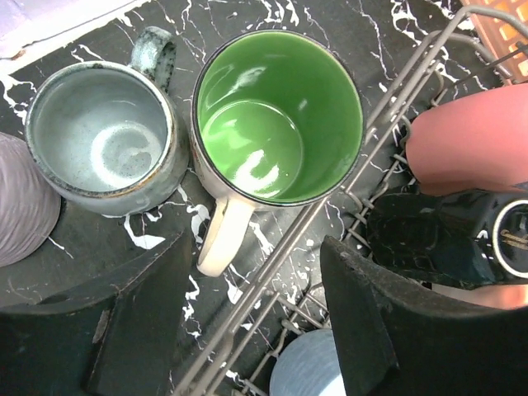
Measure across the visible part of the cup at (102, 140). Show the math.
True size ≈ 8.2 cm
Opposite edges: (41, 170), (174, 105)
Apparent size = √((174 − 41)² + (170 − 105)²) = 148 px
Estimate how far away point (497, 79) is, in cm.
34.4
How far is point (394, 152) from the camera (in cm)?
31.5
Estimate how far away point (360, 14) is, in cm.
31.7
